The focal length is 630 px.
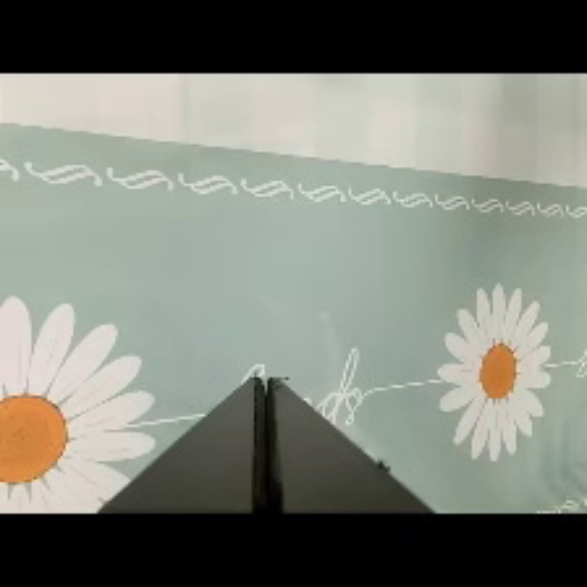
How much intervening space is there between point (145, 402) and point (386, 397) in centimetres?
15.3

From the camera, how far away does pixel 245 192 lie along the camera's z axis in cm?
32.5

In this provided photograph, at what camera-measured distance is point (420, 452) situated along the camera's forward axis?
1.306ft

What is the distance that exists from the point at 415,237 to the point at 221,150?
140 millimetres

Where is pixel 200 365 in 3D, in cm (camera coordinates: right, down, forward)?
(-3.7, 3.1, 31.5)

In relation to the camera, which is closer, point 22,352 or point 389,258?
point 22,352

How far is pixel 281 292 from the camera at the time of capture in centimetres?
33.9

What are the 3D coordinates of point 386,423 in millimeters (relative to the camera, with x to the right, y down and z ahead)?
(68, 73, 382)

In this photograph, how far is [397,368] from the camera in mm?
385

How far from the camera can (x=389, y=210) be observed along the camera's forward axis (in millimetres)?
378

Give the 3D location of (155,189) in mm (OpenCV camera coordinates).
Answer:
(-56, -54, 299)

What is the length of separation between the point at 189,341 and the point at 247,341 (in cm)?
3.3

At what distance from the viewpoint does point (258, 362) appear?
1.091ft

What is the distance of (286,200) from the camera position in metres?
0.339

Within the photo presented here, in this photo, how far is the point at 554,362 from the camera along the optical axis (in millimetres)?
471

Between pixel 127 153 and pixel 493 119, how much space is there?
0.261 metres

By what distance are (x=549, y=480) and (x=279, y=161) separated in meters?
0.324

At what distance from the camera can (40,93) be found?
0.270m

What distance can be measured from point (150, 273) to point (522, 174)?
286 millimetres

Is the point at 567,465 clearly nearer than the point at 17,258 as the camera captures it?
No

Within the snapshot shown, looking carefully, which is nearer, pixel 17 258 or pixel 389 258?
pixel 17 258
